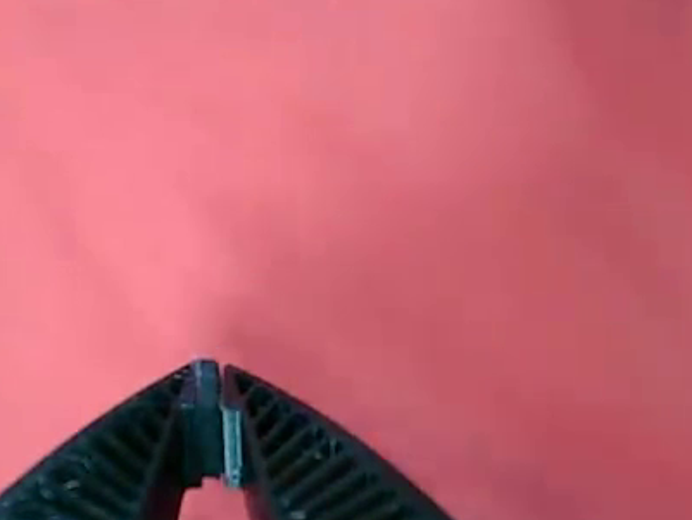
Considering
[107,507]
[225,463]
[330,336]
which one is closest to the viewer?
[107,507]

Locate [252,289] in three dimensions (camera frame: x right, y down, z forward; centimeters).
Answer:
(-1.7, 0.5, 14.0)

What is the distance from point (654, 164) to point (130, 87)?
3.68 inches

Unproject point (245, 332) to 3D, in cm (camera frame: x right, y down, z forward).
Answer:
(-1.8, 1.3, 14.0)

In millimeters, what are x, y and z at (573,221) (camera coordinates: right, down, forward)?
(40, -7, 146)

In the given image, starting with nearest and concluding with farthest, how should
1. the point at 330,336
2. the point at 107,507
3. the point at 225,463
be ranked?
the point at 107,507 → the point at 225,463 → the point at 330,336

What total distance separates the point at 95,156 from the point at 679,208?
0.341 ft

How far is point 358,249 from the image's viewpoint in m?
0.141

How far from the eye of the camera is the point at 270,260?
0.457ft

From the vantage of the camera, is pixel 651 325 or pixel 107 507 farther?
pixel 651 325

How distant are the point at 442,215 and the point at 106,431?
70mm

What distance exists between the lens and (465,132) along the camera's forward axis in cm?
14.2

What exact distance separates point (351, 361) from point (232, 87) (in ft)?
0.175

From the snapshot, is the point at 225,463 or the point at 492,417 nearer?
the point at 225,463

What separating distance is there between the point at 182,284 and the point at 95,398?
1.02 inches

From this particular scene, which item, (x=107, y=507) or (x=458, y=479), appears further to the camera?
(x=458, y=479)

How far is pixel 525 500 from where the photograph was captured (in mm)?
150

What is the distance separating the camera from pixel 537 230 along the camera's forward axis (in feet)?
0.477

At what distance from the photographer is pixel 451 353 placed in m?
0.145

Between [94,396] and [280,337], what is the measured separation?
35 millimetres

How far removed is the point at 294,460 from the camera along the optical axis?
0.104 meters

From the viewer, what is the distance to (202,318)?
13.9 cm

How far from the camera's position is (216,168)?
0.136 m
